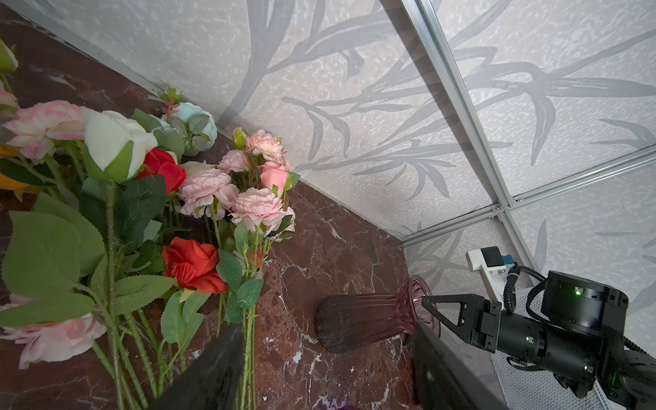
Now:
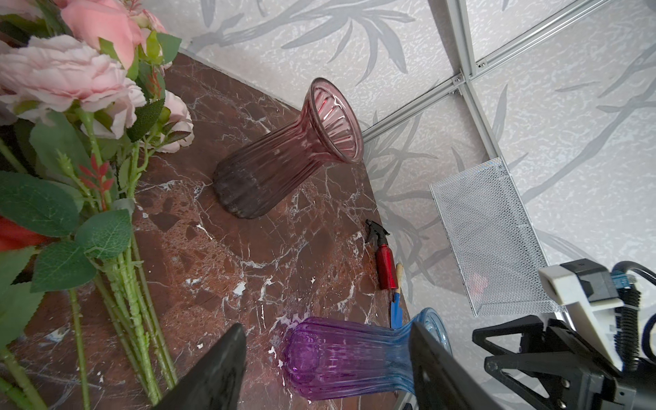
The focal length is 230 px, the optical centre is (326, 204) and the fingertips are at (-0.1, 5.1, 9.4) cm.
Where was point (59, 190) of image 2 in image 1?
[238, 263]
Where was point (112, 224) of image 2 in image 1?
[252, 287]
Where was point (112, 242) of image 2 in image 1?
[250, 298]
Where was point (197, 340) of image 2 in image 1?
[263, 392]
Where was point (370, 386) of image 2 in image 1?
out of view
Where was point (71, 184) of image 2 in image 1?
[242, 260]
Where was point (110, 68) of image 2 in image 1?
[278, 203]
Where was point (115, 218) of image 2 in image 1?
[255, 284]
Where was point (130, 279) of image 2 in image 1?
[250, 326]
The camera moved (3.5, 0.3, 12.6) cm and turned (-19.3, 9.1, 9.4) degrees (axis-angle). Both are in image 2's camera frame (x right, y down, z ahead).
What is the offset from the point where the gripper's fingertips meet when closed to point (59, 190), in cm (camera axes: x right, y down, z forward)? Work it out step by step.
Match in image 1: (238, 263)
Lens distortion: small
Without the rotation = (238, 263) rotated by (19.3, -9.1, -9.4) degrees = (203, 203)
Disparity in x = 203 − 59 = 144 px
Pixels from centre = 203 − 326 = -123 px
Depth = (focal length × move right − pixels from centre × move ahead) ÷ disparity = (230 × 3.5 − (-123) × 12.6) ÷ 144 = (805 − (-1549.8)) ÷ 144 = 2354.8 ÷ 144 = 16.4 cm
Right of the camera = (x − centre x) × depth ÷ focal length = (59 − 326) × 16.4 ÷ 230 = -19.0 cm
Down from the camera = (y − centre y) × depth ÷ focal length = (190 − 204) × 16.4 ÷ 230 = -1.0 cm
From the fingertips = (right, down, depth) − fingertips = (-19.0, -1.0, 16.4) − (-0.1, 5.1, 9.4) = (-18.9, -6.1, 7.0) cm
Between the fingers? no
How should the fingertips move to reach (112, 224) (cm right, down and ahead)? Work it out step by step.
Match in image 1: (252, 287)
Lens distortion: small
Without the rotation = (252, 287) rotated by (19.3, -9.1, -9.4) degrees = (225, 222)
Disparity in x = 225 − 112 = 113 px
Pixels from centre = 225 − 326 = -101 px
Depth = (focal length × move right − pixels from centre × move ahead) ÷ disparity = (230 × 3.5 − (-101) × 12.6) ÷ 113 = (805 − (-1272.6)) ÷ 113 = 2077.6 ÷ 113 = 18.4 cm
Right of the camera = (x − centre x) × depth ÷ focal length = (112 − 326) × 18.4 ÷ 230 = -17.1 cm
Down from the camera = (y − centre y) × depth ÷ focal length = (224 − 204) × 18.4 ÷ 230 = 1.6 cm
From the fingertips = (right, down, depth) − fingertips = (-17.1, 1.6, 18.4) − (-0.1, 5.1, 9.4) = (-17.0, -3.5, 9.0) cm
Between the fingers? no
